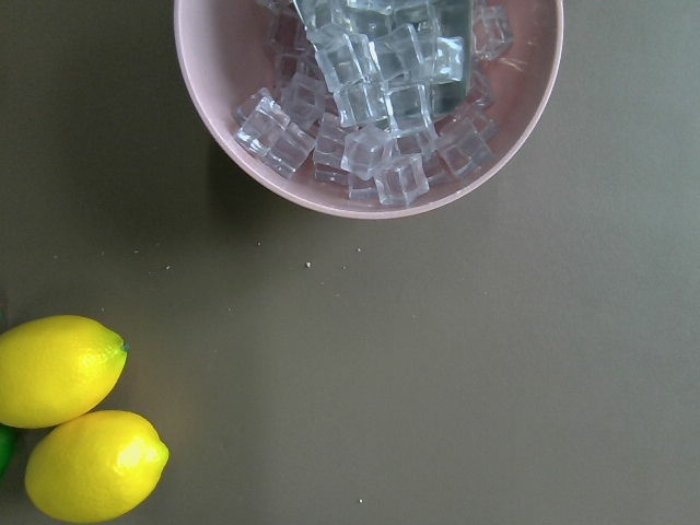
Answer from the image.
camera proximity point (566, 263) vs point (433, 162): point (433, 162)
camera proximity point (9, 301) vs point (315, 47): point (315, 47)
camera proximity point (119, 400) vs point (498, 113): point (498, 113)
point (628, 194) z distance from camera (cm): 37.1
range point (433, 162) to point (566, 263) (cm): 14.9
